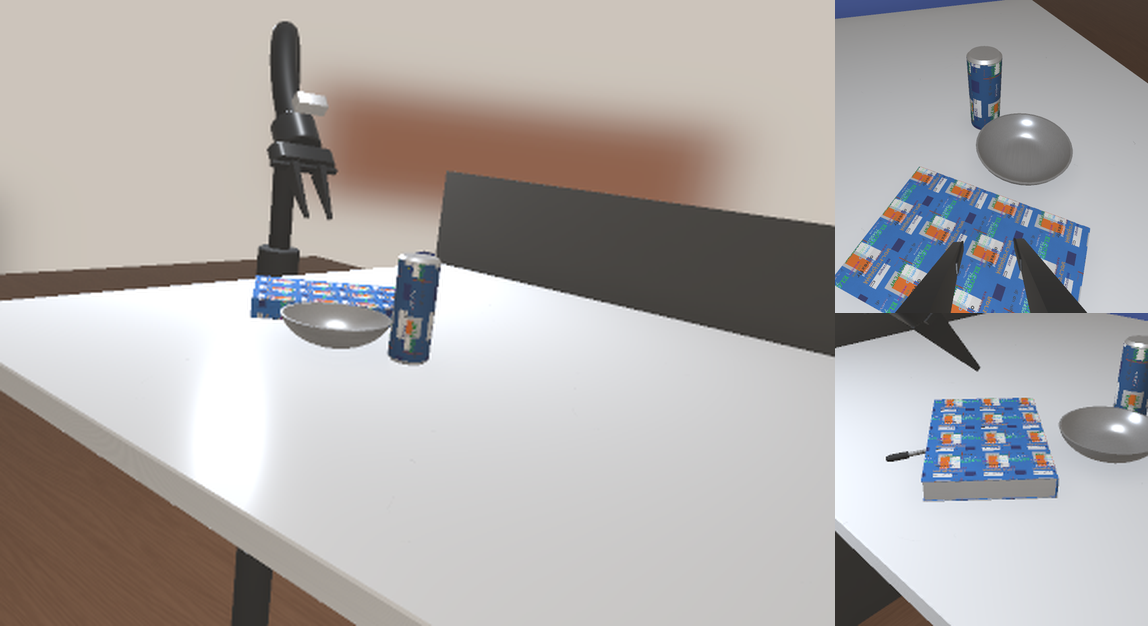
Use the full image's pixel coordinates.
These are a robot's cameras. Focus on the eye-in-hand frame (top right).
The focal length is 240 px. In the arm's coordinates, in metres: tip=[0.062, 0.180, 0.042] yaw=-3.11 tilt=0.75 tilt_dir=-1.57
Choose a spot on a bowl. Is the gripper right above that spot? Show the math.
Bowl: pixel (1024, 148)
Where the gripper would land if lowered straight down: (988, 282)
Gap right in the image ~ 0.067 m
Gap up in the image ~ 0.207 m
Image right, in the arm's axes = (cos(yaw), sin(yaw)) = (cos(-3.11), sin(-3.11)) = (-1.000, -0.032)
Image up, in the arm's axes = (-sin(yaw), cos(yaw)) = (0.032, -1.000)
Move = gap right * image right + gap up * image up = 0.067 * (-1.000, -0.032) + 0.207 * (0.032, -1.000) = (-0.060, -0.209) m
Target = tip + move = (0.062, 0.180) + (-0.060, -0.209) = (0.002, -0.029) m
Length of the move = sqrt((-0.060)**2 + (-0.209)**2) = 0.217 m
Lined up (within 0.02 m)? 0.217 >= 0.02, so no
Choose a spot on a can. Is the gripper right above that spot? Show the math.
Can: pixel (984, 84)
Where the gripper would land if lowered straight down: (988, 282)
Gap right in the image ~ 0.002 m
Gap up in the image ~ 0.253 m
Image right, in the arm's axes = (cos(yaw), sin(yaw)) = (cos(-3.11), sin(-3.11)) = (-1.000, -0.032)
Image up, in the arm's axes = (-sin(yaw), cos(yaw)) = (0.032, -1.000)
Move = gap right * image right + gap up * image up = 0.002 * (-1.000, -0.032) + 0.253 * (0.032, -1.000) = (0.006, -0.253) m
Target = tip + move = (0.062, 0.180) + (0.006, -0.253) = (0.068, -0.073) m
Length of the move = sqrt(0.006**2 + (-0.253)**2) = 0.253 m
Lined up (within 0.02 m)? 0.253 >= 0.02, so no
